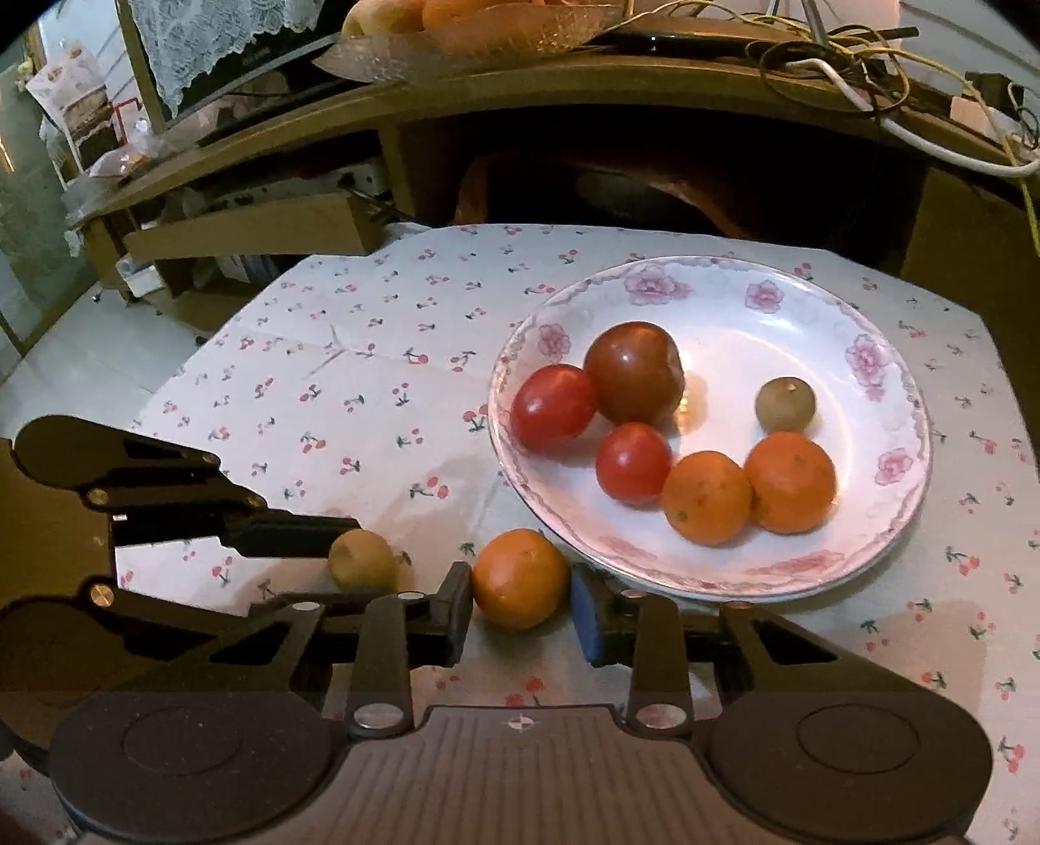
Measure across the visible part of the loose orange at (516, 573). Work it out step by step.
Real size ≈ 2.9 cm
Opposite edges: (494, 538), (546, 620)
Apparent size = sqrt((546 - 494)^2 + (620 - 538)^2) = 97 px
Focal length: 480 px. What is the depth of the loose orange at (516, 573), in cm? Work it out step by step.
Distance from the camera = focal length * real size / apparent size = 480 * 2.9 / 97 = 14.4 cm
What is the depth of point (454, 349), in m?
0.261
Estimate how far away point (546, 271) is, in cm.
29.7
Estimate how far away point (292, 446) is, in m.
0.236
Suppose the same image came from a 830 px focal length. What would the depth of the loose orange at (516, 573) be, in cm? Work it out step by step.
Distance from the camera = focal length * real size / apparent size = 830 * 2.9 / 97 = 24.8 cm
